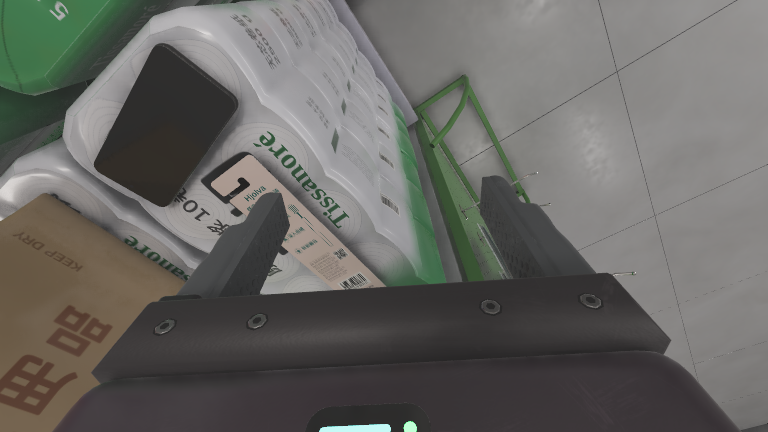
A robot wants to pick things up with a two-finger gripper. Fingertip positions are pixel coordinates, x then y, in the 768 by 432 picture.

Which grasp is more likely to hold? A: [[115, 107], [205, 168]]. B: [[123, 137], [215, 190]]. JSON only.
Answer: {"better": "A", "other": "finger_hits_object"}

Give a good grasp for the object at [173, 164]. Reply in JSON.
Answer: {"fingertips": [[115, 99], [212, 164]]}

